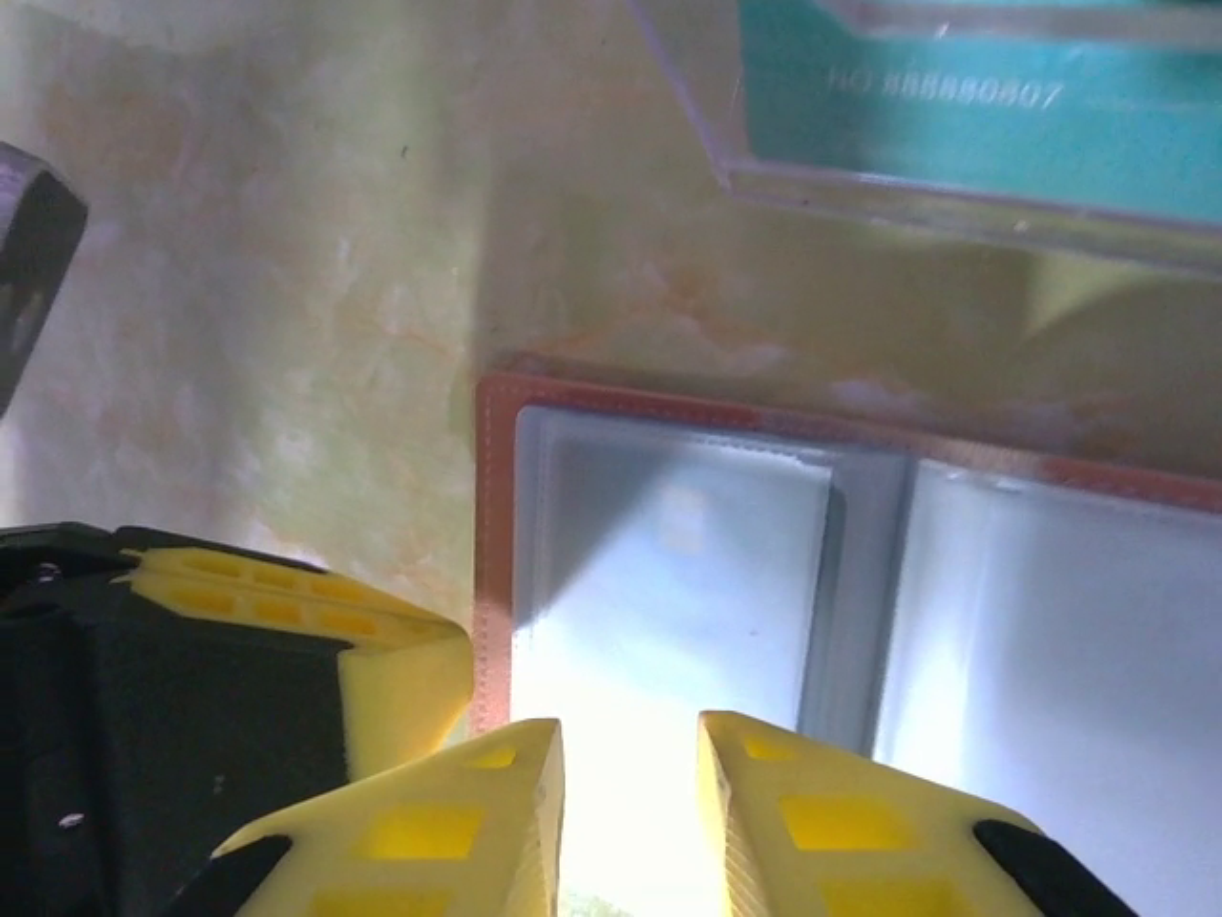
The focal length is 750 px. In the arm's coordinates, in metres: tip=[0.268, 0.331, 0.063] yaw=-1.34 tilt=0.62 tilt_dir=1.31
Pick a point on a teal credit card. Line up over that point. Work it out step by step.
Teal credit card: pixel (955, 86)
Where the gripper would land: (742, 649)
Error right in the image ≈ 0.031 m
Error up in the image ≈ 0.080 m
Image right, in the arm's axes = (cos(yaw), sin(yaw)) = (cos(-1.34), sin(-1.34)) = (0.229, -0.973)
Image up, in the arm's axes = (-sin(yaw), cos(yaw)) = (0.973, 0.229)
Move = error right × image right + error up × image up = 0.031 × (0.229, -0.973) + 0.080 × (0.973, 0.229) = (0.085, -0.012) m
Goal = tip + move = (0.268, 0.331) + (0.085, -0.012) = (0.353, 0.319) m
Distance to move = √(0.085² + (-0.012)²) = 0.086 m
Already lined up (within 0.02 m)? 0.086 ≥ 0.02, so no
